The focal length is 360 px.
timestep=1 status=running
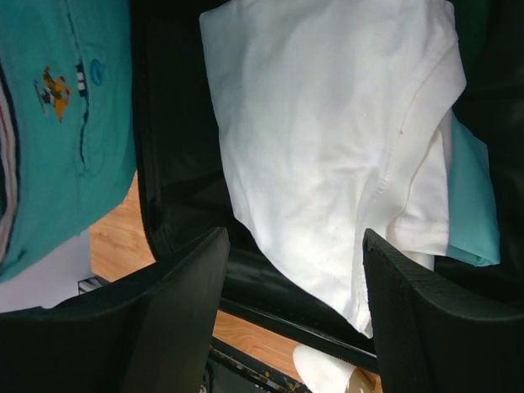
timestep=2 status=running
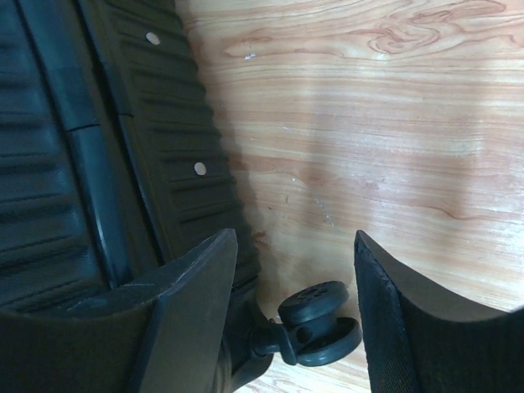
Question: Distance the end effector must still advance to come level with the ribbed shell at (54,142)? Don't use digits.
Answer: Six centimetres.

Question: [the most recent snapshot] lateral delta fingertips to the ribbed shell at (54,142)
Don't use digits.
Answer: Left: twelve centimetres.

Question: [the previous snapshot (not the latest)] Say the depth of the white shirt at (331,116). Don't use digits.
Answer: Twenty-six centimetres.

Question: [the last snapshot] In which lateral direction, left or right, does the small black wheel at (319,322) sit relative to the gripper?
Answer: Right.

